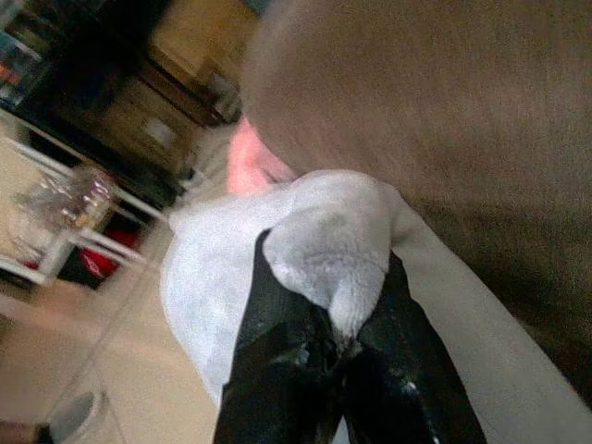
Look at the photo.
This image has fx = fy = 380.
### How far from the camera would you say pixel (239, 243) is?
Around 0.121 metres.

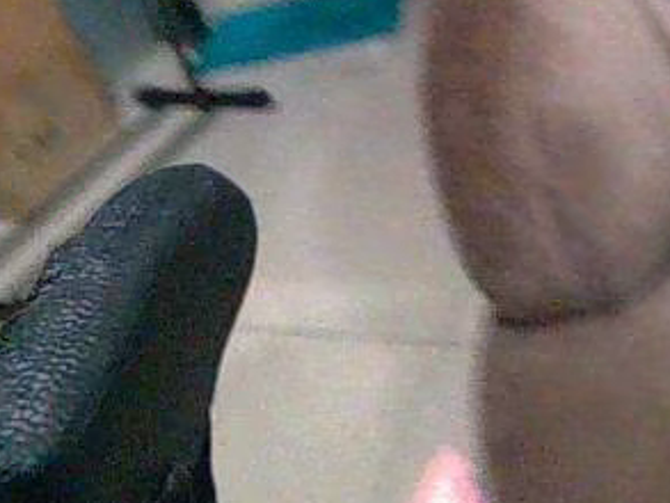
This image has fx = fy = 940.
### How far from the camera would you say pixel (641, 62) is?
Around 0.661 metres.

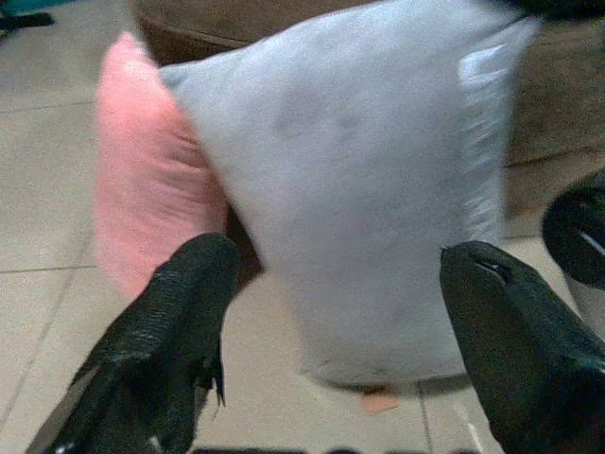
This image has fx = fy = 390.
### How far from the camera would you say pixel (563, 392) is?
Around 0.060 metres.

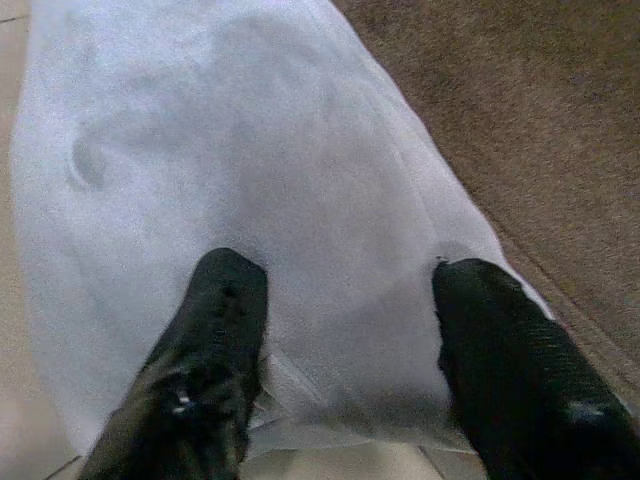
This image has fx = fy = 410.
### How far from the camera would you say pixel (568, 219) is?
Around 0.128 metres.

